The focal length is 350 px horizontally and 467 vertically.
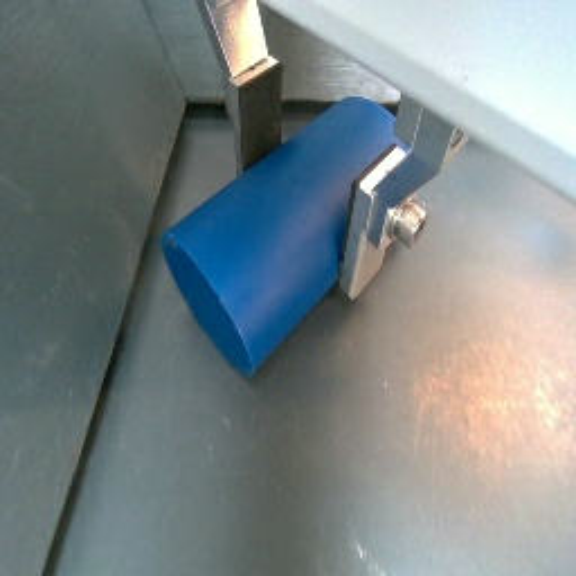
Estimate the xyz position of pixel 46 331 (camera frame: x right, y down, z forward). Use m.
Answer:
(-0.075, 0.010, 0.111)

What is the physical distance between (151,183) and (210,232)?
55 mm

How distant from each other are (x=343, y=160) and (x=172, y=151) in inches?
3.90

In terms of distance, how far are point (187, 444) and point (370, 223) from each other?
0.08 meters

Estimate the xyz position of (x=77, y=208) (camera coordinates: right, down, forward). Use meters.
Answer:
(-0.077, -0.023, 0.132)

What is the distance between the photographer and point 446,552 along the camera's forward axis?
0.339ft

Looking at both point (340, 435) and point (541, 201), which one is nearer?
point (340, 435)

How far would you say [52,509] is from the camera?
10.0 cm

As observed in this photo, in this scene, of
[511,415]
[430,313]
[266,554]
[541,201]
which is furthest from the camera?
[541,201]

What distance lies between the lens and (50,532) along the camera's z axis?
98 mm

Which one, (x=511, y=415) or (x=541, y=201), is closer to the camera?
(x=511, y=415)

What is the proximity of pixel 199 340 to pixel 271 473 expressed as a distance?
4.8 cm

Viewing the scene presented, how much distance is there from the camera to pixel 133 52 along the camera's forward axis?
0.18 metres

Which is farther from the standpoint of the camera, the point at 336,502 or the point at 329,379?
the point at 329,379

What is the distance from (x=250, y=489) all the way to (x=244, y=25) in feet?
0.42

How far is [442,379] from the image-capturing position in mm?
131

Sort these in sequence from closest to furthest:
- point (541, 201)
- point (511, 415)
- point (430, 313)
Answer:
1. point (511, 415)
2. point (430, 313)
3. point (541, 201)

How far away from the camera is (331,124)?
166mm

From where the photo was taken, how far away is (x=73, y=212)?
0.13 metres

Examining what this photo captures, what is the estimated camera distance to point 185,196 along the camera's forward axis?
0.18 m

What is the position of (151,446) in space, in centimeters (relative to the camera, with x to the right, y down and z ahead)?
(-4.3, 3.9, 11.7)

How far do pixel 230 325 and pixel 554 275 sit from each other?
0.473ft

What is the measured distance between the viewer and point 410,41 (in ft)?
0.21
